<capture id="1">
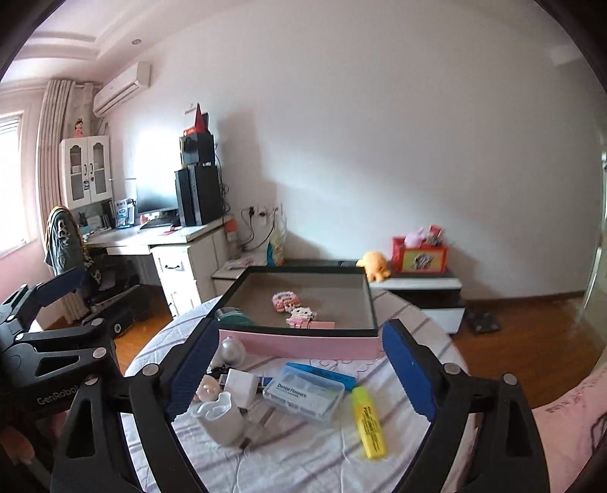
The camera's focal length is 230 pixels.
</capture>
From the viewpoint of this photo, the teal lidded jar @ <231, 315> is 372 mm away.
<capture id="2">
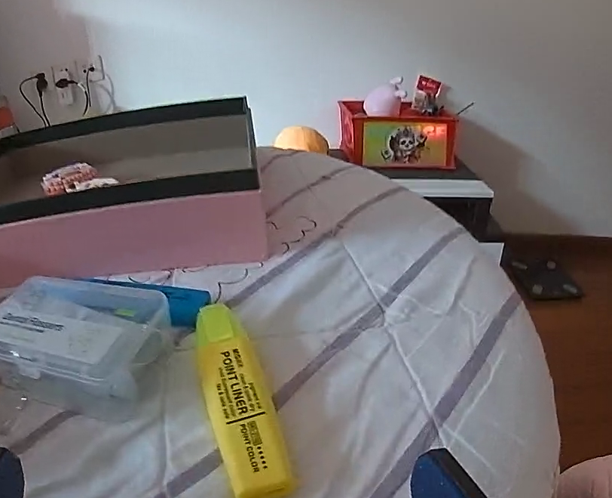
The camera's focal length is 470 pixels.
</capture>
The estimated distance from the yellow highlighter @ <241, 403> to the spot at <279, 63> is 1351 mm.
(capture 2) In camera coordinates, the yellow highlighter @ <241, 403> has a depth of 166 mm.
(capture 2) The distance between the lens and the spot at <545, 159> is 1572 mm.
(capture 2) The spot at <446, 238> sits 303 mm from the camera.
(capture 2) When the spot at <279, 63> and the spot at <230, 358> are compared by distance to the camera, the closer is the spot at <230, 358>.
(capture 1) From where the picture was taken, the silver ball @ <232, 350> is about 321 mm away.
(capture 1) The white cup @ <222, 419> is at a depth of 198 mm.
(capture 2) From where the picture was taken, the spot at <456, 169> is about 1350 mm away.
